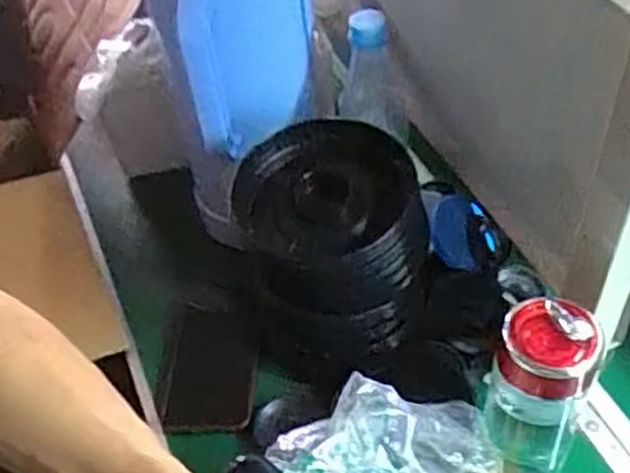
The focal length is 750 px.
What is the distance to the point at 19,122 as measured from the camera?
33.77 inches

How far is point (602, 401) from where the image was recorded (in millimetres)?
613

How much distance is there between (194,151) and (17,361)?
1.098 feet

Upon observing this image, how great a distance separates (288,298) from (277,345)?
0.052m

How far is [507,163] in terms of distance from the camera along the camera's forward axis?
82.7 centimetres

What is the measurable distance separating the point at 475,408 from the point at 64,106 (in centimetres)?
51.6

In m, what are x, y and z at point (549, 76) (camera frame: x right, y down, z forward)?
(0.214, -0.143, 0.676)

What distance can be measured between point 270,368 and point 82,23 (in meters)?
0.398

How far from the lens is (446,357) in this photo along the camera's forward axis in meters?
0.637

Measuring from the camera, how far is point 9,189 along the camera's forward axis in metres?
0.817

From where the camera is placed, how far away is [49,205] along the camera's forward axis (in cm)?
81.0

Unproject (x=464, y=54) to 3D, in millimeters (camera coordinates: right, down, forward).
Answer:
(149, -174, 743)

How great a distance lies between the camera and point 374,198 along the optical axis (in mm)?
582

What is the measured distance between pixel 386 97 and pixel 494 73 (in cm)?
20.6

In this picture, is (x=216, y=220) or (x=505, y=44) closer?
(x=505, y=44)

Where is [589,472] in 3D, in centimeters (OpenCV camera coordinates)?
(22.9, 19.6, 57.8)

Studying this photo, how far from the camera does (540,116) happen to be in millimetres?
737

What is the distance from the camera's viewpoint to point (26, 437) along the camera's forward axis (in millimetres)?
417

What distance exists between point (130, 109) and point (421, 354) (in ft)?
1.307
